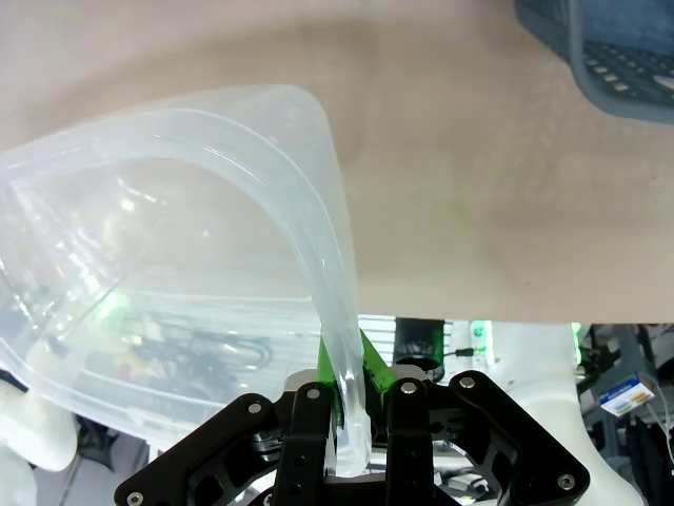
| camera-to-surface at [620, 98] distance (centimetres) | 11 |
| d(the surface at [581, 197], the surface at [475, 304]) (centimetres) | 15 |
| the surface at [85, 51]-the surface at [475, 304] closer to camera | surface at [85, 51] |
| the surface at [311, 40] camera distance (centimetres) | 23 |
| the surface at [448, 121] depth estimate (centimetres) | 25 |
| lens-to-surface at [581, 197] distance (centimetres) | 26 |
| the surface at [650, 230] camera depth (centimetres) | 26 |
